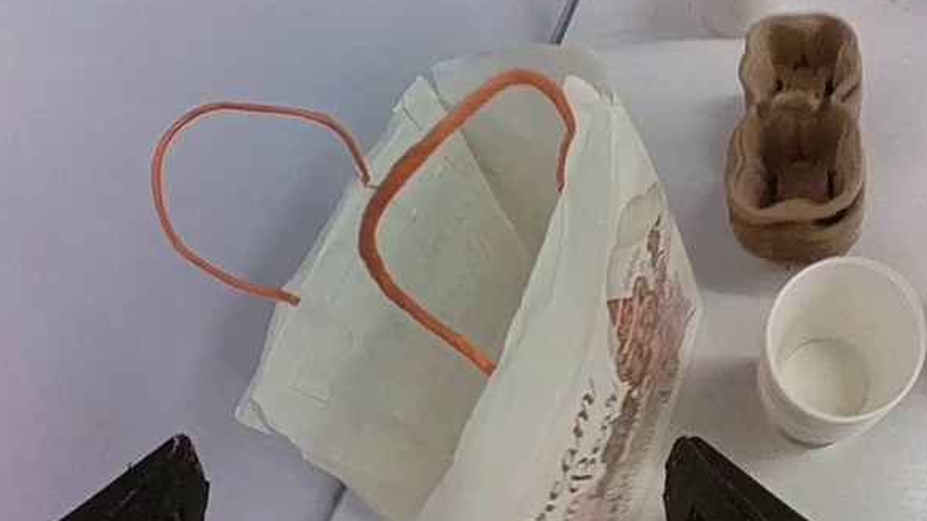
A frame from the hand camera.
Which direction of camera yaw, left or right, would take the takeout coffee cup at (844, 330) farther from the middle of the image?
left

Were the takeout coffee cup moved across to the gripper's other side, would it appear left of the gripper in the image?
yes

